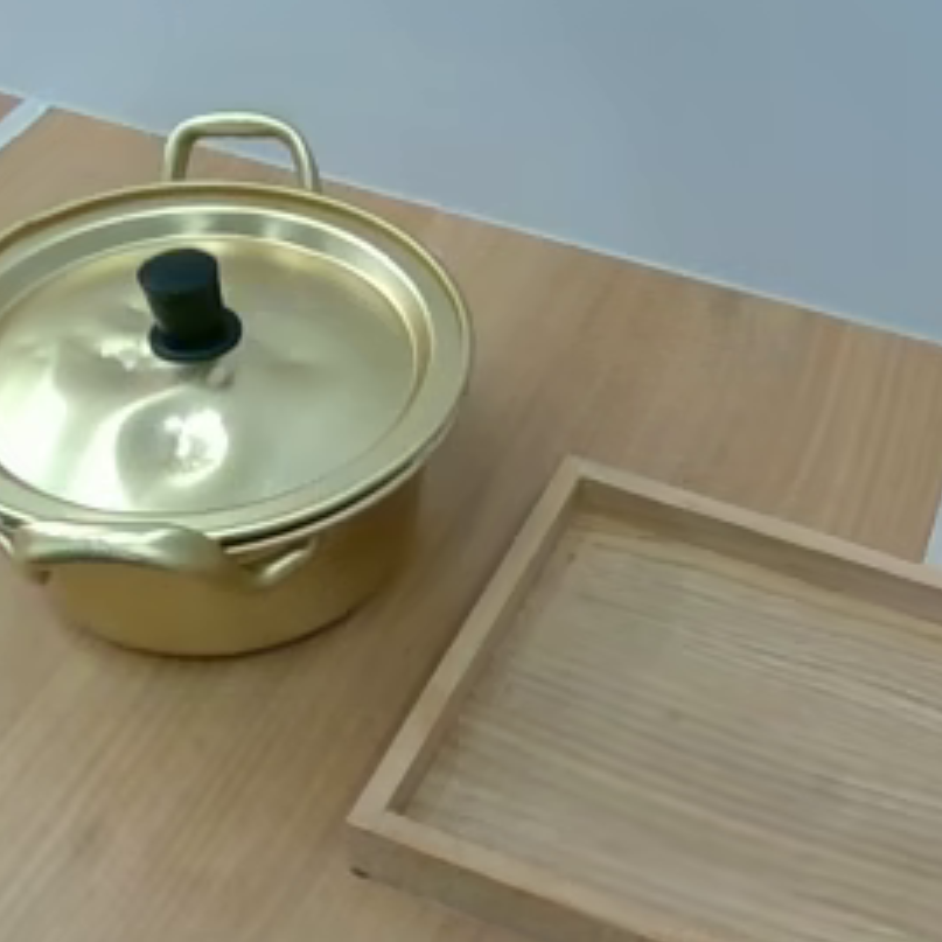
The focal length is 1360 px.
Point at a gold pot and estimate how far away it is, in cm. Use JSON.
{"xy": [187, 383], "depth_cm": 39.3}
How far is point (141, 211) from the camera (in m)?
0.45
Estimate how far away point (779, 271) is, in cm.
55.0
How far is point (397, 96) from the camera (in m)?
0.56
